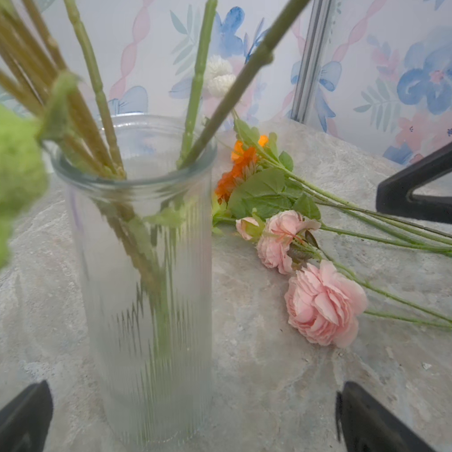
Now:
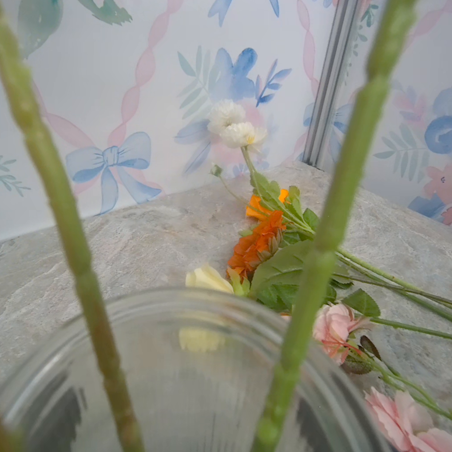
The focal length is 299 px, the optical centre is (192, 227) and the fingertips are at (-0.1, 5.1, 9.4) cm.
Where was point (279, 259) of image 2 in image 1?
[251, 185]
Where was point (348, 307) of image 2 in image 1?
[298, 212]
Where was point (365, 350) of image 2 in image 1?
[308, 242]
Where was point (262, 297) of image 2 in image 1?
[235, 212]
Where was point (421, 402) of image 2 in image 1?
[345, 276]
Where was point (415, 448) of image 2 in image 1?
[325, 287]
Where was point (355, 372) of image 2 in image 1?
[299, 258]
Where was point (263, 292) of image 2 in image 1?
[236, 208]
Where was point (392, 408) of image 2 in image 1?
[316, 269]
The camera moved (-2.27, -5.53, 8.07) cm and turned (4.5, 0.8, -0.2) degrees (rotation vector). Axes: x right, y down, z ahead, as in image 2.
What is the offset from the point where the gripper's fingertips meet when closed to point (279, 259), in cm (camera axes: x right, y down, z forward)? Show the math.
Match in image 1: (251, 185)
Lens distortion: small, but non-square pixels can throw off triangulation
Estimated depth ≈ 33.5 cm
Right of the camera ≈ 9.8 cm
Down from the camera ≈ 3.4 cm
Offset = (right, down, depth) - fingertips = (9.8, 3.4, 33.5) - (-0.1, 5.1, 9.4) = (9.9, -1.7, 24.1) cm
Is that point where the fingertips would close? no
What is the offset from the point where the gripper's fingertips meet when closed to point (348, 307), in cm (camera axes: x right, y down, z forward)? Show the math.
Match in image 1: (298, 212)
Lens distortion: small, but non-square pixels can throw off triangulation
Estimated depth ≈ 26.9 cm
Right of the camera ≈ 14.1 cm
Down from the camera ≈ 6.8 cm
Offset = (right, down, depth) - fingertips = (14.1, 6.8, 26.9) - (-0.1, 5.1, 9.4) = (14.2, 1.7, 17.5) cm
Is that point where the fingertips would close? no
